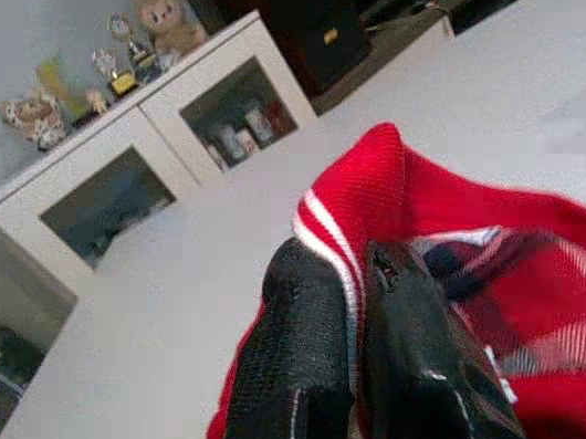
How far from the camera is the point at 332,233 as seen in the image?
2.99 inches

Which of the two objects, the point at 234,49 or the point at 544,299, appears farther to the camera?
the point at 234,49

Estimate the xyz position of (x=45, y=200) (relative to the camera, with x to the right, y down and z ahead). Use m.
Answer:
(-0.537, -0.041, 0.985)

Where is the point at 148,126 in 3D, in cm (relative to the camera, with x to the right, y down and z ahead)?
(-33.9, -21.8, 106.1)

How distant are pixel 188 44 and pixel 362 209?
1420mm

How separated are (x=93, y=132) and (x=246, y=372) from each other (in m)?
1.061

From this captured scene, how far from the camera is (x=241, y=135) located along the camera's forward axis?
1240mm

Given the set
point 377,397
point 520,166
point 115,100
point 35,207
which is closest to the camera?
point 377,397

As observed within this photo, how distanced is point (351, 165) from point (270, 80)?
45.62 inches

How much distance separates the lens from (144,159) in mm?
1076

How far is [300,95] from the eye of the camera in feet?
4.070

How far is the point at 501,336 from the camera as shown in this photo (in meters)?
0.098

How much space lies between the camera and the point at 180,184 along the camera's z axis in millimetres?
1118

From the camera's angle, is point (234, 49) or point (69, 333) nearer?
point (69, 333)

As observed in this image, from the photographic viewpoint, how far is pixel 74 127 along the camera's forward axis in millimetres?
1279

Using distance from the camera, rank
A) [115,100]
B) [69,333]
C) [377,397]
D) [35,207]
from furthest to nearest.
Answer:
[115,100]
[35,207]
[69,333]
[377,397]

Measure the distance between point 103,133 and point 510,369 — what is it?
106.2cm

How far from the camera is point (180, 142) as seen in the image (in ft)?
3.616

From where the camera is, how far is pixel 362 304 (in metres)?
0.072

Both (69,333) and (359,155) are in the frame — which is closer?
(359,155)

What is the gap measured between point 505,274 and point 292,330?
0.220ft

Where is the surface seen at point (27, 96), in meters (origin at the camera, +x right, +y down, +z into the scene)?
(-0.755, -0.349, 1.291)

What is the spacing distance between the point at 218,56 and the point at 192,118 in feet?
0.541
